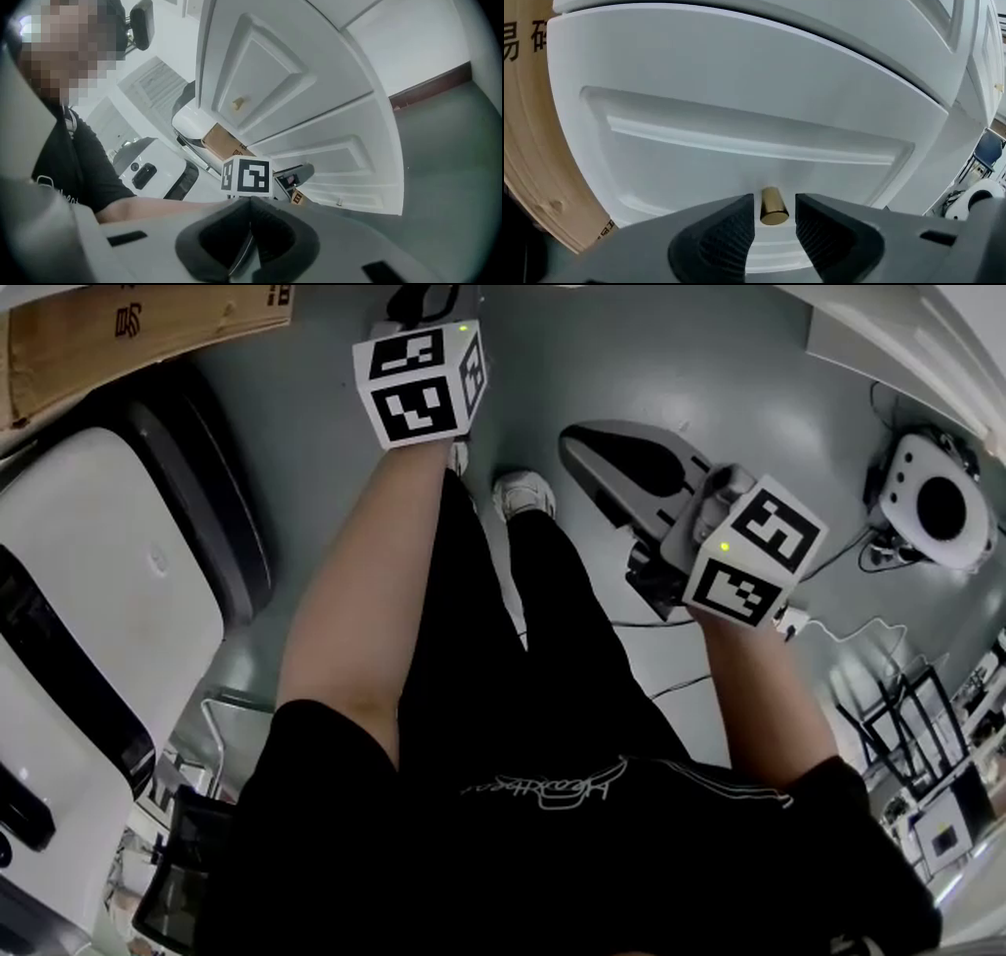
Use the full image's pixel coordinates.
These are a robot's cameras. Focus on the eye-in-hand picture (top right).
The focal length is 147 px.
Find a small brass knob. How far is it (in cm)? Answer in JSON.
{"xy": [772, 207], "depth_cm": 10.8}
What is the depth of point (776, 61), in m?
0.070
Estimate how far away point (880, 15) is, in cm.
6.2
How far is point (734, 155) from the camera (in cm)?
9.3
